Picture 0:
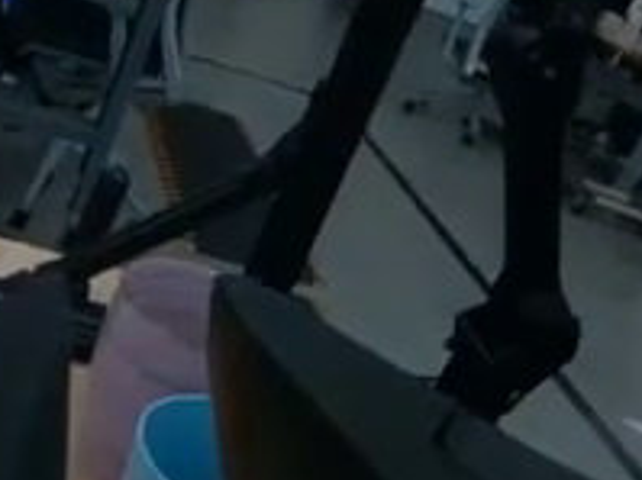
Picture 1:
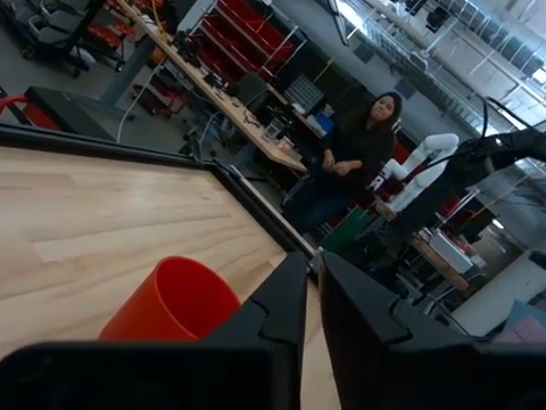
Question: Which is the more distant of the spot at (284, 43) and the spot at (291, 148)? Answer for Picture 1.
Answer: the spot at (284, 43)

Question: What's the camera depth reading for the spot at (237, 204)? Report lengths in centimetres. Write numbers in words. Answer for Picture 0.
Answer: eighty-four centimetres

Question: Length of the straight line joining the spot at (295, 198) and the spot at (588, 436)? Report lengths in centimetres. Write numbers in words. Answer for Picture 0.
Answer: two hundred sixty-eight centimetres

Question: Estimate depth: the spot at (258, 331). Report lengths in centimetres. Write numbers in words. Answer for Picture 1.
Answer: six centimetres

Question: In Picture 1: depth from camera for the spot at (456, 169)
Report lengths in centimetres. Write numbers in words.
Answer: sixty-eight centimetres

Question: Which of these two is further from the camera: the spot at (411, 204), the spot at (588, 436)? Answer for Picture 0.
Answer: the spot at (411, 204)

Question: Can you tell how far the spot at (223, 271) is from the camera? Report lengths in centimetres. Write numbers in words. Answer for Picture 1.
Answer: fifty-three centimetres

